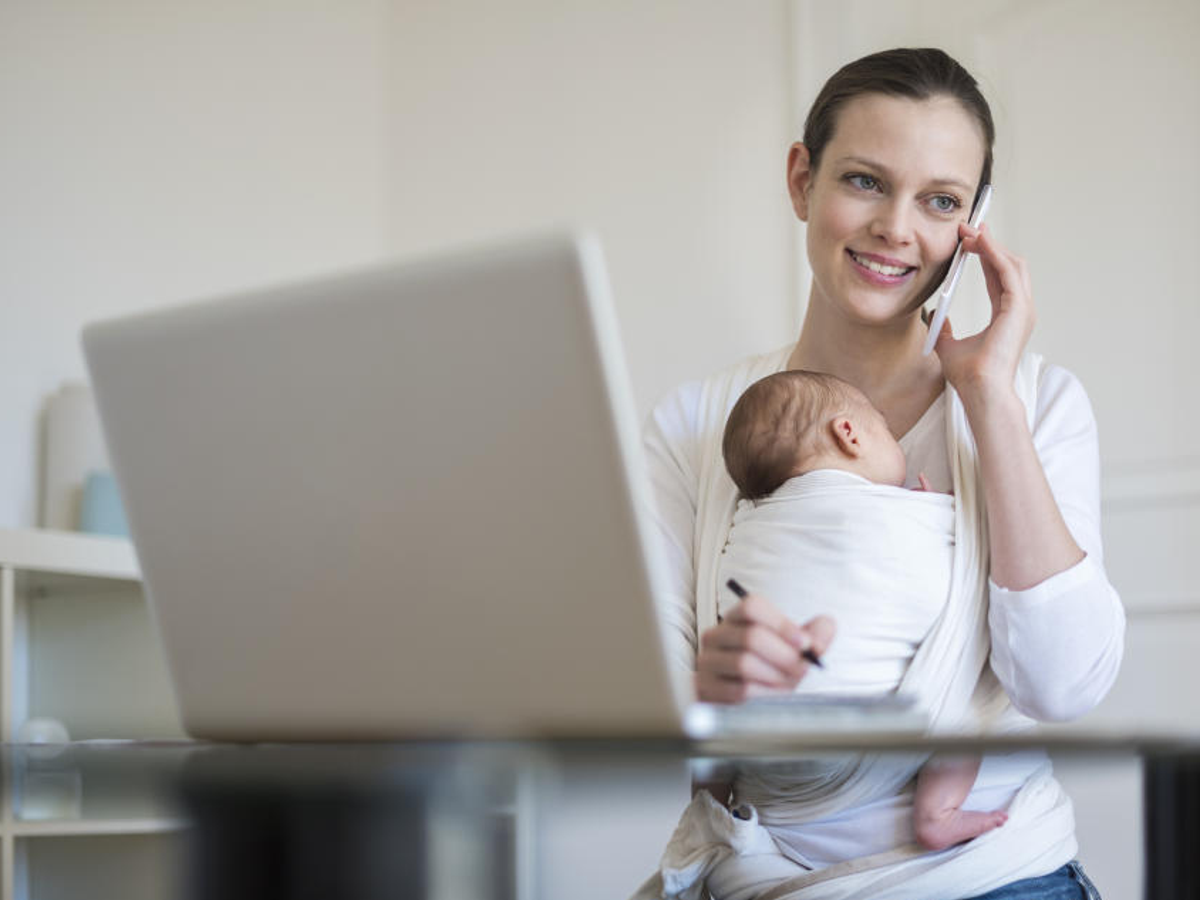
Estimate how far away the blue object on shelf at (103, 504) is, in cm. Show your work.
Edges: (103, 470), (103, 536)
True span ≈ 12.8 cm
Apparent span = 536 - 470 = 66 px
Focal length ≈ 1420 px
Distance from the camera = focal length × true span / apparent span = 1420 × 12.8 / 66 = 275.4 cm
